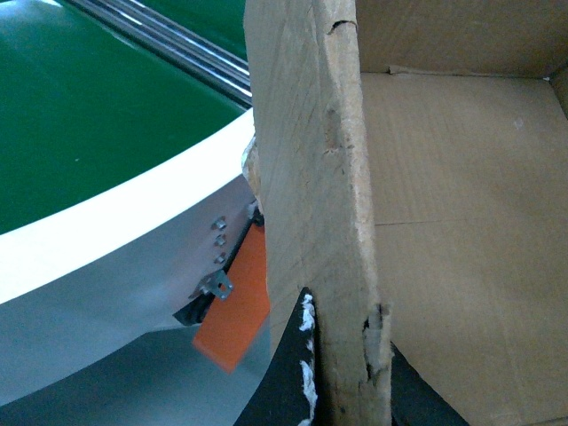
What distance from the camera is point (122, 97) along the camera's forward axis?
1.615 ft

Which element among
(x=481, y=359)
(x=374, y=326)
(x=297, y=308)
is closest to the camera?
(x=374, y=326)

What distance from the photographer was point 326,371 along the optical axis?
76 mm

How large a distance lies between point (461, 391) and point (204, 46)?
0.543 metres

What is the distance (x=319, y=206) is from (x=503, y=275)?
247 millimetres

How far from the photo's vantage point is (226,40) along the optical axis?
1.823 ft

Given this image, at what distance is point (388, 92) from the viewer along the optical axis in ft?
1.029

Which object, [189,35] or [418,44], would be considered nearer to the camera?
[418,44]

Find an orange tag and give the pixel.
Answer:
[234,311]

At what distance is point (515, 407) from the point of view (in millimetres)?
239

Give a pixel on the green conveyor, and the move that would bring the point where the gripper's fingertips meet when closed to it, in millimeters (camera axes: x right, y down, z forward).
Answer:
(89,114), offset (-277, -164, 372)

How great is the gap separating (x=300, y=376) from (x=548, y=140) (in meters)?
0.369

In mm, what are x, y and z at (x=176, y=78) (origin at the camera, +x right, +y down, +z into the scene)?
(-169, -209, 522)

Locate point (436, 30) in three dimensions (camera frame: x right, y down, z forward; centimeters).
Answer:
(11.2, -15.0, 27.9)

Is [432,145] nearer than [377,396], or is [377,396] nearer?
[377,396]

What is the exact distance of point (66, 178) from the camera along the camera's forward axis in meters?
0.421

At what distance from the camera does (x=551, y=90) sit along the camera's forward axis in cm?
35.4

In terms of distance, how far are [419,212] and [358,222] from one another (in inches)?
9.16

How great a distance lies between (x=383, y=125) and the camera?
0.302 m
